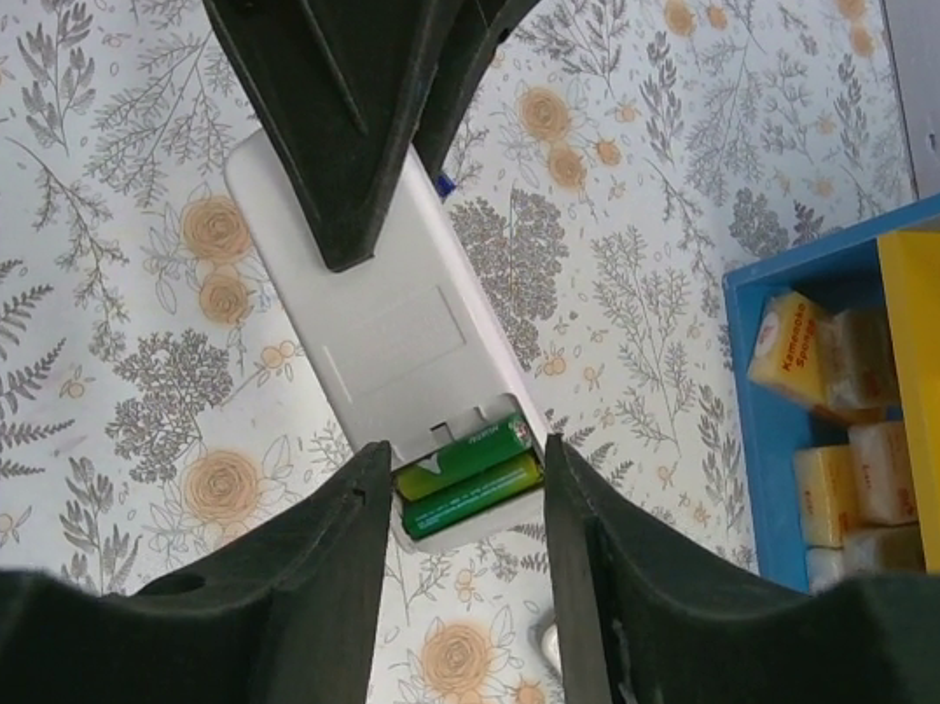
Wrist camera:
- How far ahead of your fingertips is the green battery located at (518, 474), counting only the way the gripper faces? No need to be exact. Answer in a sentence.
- Measured along the approach axis, the fingertips are short of the green battery located at (518, 474) by 16 mm.
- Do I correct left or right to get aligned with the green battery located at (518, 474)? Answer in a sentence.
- The green battery located at (518, 474) lies to the gripper's right.
